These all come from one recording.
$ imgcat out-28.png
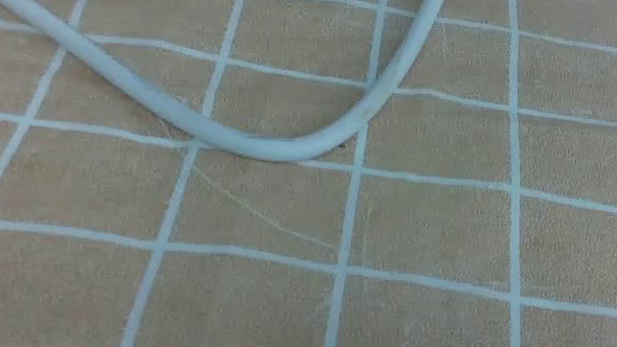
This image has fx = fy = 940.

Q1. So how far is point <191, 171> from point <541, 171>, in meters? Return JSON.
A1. {"result_m": 0.100}

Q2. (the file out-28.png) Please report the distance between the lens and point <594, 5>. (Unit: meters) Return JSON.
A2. {"result_m": 0.334}

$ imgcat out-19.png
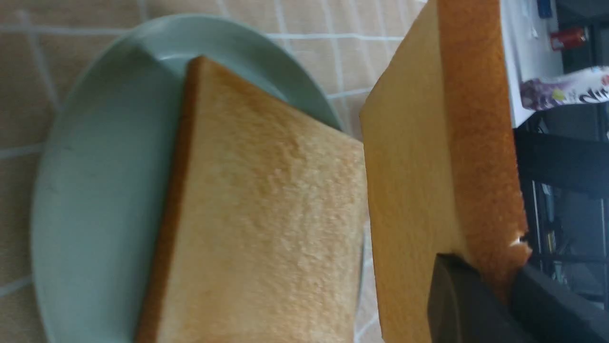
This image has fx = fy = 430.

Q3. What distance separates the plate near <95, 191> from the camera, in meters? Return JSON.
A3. {"result_m": 0.153}

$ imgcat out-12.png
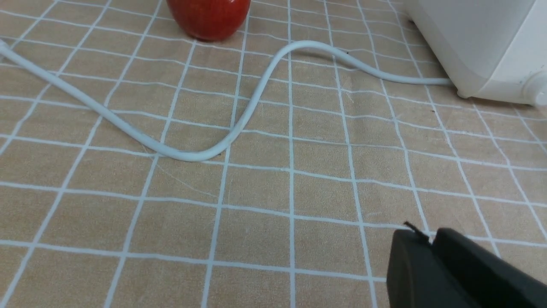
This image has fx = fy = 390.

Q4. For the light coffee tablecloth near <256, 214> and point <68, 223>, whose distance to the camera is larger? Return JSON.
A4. {"result": "light coffee tablecloth near <256, 214>"}

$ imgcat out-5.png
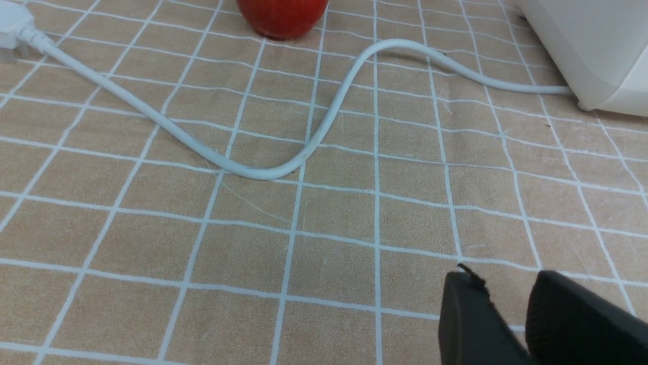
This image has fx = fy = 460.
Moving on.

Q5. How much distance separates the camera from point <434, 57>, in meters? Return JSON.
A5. {"result_m": 0.386}

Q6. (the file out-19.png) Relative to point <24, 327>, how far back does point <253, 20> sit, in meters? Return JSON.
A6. {"result_m": 0.121}

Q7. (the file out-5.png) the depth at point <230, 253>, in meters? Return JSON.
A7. {"result_m": 0.218}

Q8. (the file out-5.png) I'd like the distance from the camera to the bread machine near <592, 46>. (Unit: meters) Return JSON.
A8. {"result_m": 0.363}

